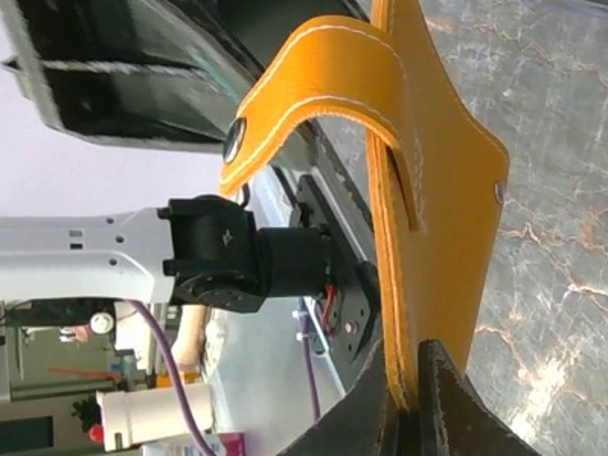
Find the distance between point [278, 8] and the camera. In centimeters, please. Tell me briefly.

Measured from the camera, point [278, 8] is 22.2 cm away.

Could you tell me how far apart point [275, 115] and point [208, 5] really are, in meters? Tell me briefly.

A string stretched from point [275, 115] to point [208, 5] would measure 0.082 m.

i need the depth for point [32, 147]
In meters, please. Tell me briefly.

The estimated depth of point [32, 147] from the camera is 0.806 m.

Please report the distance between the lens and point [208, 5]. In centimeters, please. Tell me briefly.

Along the camera's viewing axis, point [208, 5] is 18.5 cm out.

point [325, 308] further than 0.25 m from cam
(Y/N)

Y

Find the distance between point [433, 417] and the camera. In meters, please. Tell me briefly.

Point [433, 417] appears at a camera distance of 0.092 m.

